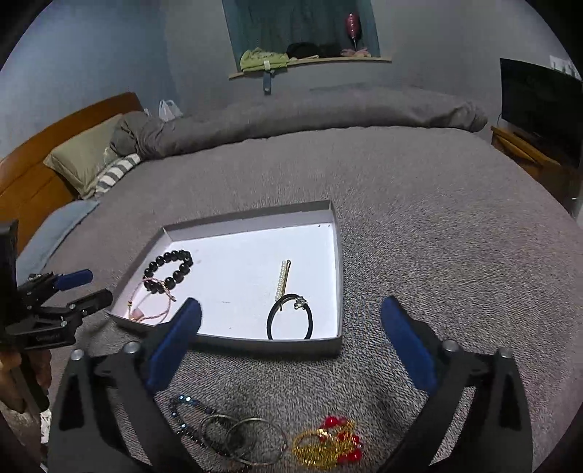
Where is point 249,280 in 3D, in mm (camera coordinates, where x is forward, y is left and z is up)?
(255, 45, -48)

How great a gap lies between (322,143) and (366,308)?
0.513m

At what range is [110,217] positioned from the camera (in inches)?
21.15

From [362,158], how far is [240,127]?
0.500 metres

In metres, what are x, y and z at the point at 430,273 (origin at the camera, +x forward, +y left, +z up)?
(0.201, -0.150, -0.036)

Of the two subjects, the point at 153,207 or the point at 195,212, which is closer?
the point at 195,212

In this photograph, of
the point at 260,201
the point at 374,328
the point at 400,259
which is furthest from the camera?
the point at 260,201

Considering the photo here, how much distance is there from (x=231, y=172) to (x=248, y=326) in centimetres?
43.9

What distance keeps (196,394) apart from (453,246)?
1.033ft

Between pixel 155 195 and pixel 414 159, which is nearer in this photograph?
pixel 414 159

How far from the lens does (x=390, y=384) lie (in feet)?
0.439

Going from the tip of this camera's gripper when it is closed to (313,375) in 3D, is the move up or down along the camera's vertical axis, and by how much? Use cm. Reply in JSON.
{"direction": "down", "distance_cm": 7.2}

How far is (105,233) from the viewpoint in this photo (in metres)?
0.462

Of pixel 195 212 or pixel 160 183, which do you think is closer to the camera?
pixel 195 212

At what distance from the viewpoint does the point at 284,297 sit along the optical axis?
222 mm

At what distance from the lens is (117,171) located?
85.4 centimetres

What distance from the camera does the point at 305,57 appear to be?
1.631 m

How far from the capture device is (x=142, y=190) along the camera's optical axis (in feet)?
2.078

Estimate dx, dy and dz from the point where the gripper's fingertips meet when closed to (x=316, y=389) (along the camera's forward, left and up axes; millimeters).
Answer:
(16, -20, -80)

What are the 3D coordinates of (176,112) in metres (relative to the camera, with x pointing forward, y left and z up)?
(1.730, 1.086, 1.233)

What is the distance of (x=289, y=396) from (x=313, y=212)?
222 mm

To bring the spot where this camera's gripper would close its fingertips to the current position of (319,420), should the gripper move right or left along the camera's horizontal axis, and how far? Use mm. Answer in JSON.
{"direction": "right", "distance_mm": 22}

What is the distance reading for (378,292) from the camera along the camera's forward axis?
202 millimetres

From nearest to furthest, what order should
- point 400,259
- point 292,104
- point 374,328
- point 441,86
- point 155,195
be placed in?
point 374,328 → point 400,259 → point 155,195 → point 292,104 → point 441,86

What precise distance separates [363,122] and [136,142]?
110.4 centimetres

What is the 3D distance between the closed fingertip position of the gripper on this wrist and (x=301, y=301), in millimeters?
89

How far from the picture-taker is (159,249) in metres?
0.336
